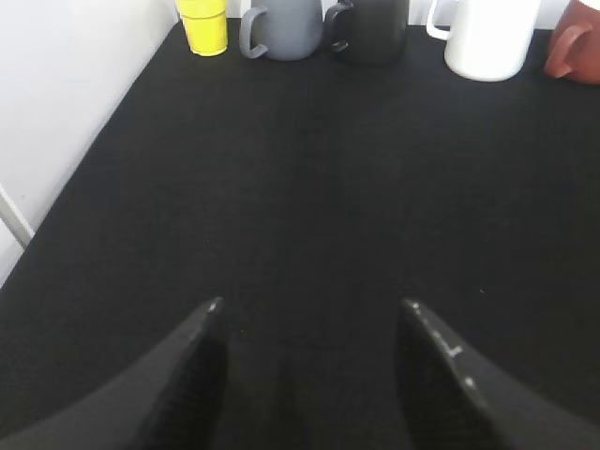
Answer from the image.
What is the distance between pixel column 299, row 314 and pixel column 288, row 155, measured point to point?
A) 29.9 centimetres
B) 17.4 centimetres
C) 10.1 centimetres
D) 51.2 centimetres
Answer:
B
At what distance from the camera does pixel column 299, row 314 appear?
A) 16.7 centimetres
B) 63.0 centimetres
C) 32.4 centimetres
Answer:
C
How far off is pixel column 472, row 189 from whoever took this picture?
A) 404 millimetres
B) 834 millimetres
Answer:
A
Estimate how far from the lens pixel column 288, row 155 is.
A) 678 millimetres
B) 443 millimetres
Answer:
B
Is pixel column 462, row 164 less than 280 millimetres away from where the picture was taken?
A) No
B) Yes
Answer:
A
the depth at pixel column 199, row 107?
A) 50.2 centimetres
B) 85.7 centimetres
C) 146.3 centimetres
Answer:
A
